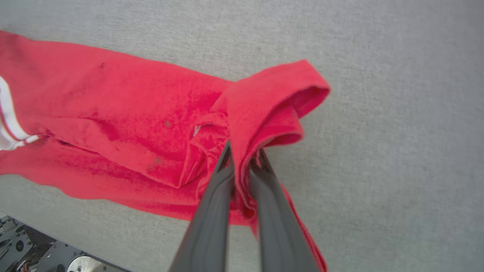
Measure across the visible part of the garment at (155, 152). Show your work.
True size ≈ 13.8 cm
Endpoints: (150, 211), (164, 63)
Apparent size = √((164 − 150)² + (211 − 63)²) = 149 px
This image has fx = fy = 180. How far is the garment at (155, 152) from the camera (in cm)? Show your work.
Depth = focal length × true size / apparent size = 180 × 13.8 / 149 = 16.7 cm
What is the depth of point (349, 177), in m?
0.149
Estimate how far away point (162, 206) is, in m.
0.163
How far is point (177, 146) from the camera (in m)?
0.161
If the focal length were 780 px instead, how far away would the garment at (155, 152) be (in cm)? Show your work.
Depth = focal length × true size / apparent size = 780 × 13.8 / 149 = 72.2 cm
